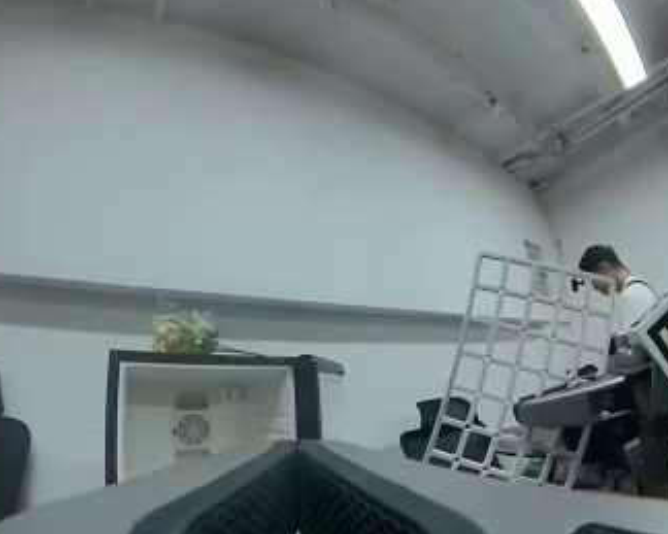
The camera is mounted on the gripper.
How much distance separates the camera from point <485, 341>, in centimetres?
196 cm.
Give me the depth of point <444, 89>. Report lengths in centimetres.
209 cm.
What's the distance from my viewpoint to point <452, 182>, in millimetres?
2190 mm.
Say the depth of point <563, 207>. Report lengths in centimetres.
295 cm.
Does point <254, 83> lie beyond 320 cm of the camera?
No.
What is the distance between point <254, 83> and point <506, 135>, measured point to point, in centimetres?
215 cm.
